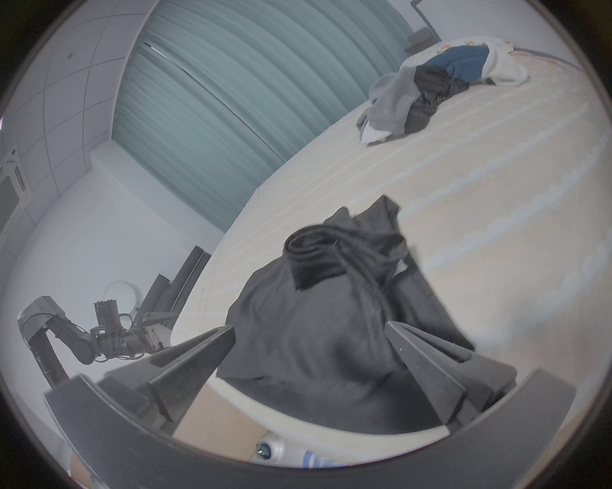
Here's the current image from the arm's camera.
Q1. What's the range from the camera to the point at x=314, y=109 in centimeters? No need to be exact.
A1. 118 centimeters

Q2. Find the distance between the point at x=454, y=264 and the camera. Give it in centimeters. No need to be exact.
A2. 11 centimeters

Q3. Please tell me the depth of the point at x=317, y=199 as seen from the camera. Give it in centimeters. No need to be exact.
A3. 37 centimeters

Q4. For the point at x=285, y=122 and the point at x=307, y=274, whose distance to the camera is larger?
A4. The point at x=285, y=122

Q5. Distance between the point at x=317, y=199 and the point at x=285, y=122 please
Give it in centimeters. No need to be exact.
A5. 139 centimeters

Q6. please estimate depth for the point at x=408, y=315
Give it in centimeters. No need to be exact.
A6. 11 centimeters

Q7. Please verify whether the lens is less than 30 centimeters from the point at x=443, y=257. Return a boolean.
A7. True

